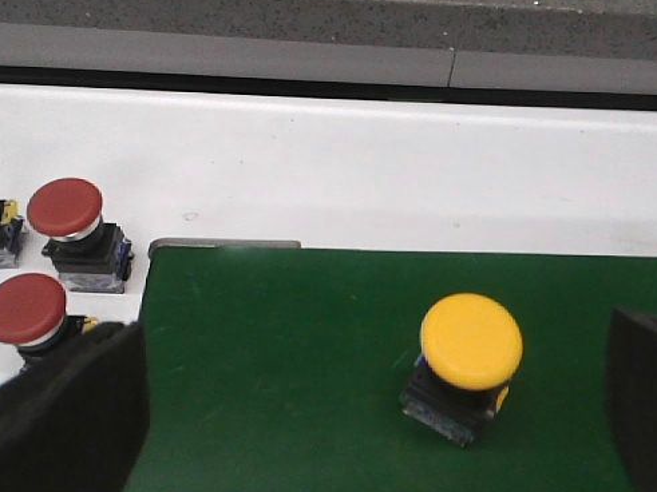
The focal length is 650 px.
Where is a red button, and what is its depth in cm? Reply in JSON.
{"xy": [24, 306], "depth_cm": 31.4}
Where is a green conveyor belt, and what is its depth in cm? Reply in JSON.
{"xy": [284, 449], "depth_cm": 28.8}
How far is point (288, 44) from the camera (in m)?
0.47
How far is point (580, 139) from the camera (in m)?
0.50
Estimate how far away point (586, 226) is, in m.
0.45
